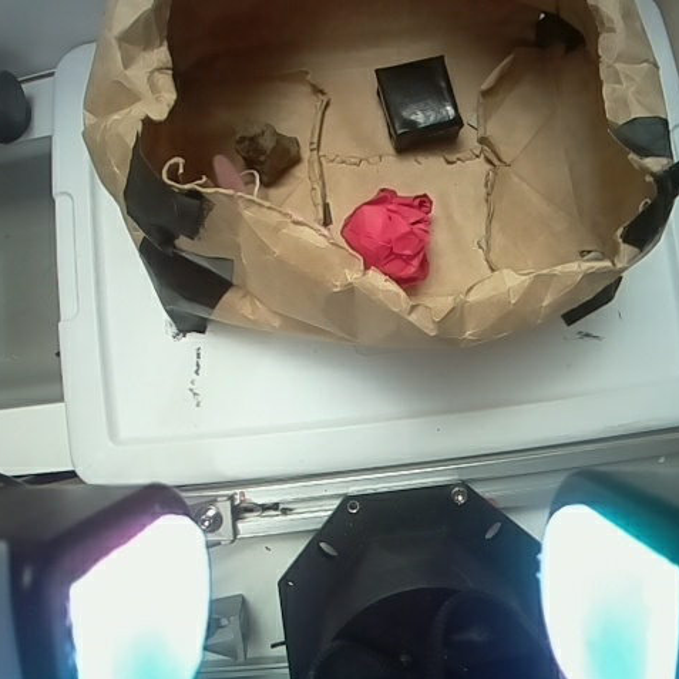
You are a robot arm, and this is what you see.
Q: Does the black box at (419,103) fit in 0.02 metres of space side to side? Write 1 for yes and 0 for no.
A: 0
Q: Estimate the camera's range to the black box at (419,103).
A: Measured from the camera, the black box at (419,103) is 0.269 metres away.
